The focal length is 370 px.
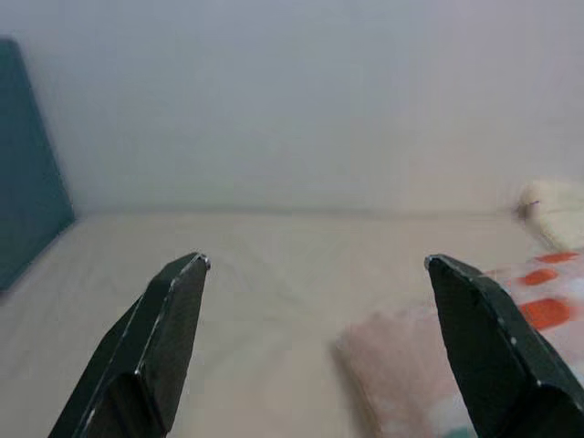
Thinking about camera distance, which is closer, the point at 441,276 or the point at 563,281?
the point at 441,276

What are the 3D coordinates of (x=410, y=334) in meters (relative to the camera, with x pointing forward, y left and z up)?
(0.495, -0.155, -0.154)

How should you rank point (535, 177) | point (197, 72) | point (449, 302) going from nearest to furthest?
point (449, 302) → point (197, 72) → point (535, 177)

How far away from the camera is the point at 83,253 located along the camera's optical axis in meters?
0.81

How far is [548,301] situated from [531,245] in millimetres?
514

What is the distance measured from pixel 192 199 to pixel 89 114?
293 millimetres

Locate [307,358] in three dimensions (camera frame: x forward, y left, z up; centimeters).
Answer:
(60.5, -2.2, -22.7)

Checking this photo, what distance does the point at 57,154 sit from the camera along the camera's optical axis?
0.86m

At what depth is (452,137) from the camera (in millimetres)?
893

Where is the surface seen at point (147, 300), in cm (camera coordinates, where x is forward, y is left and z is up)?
(8.0, 3.1, -1.8)

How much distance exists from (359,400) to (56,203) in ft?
2.55

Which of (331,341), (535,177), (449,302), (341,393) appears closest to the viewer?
(449,302)

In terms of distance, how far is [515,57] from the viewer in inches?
32.32

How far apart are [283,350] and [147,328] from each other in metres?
0.58

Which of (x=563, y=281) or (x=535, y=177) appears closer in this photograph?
(x=563, y=281)

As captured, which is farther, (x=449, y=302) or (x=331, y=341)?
(x=331, y=341)

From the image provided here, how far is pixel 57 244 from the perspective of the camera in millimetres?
833

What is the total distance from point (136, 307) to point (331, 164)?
0.86 meters

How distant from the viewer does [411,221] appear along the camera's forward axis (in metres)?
0.96

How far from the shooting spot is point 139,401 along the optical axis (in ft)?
0.23

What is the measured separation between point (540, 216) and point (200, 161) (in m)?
0.86

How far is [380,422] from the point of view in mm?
454

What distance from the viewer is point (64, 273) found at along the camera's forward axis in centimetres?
76.9
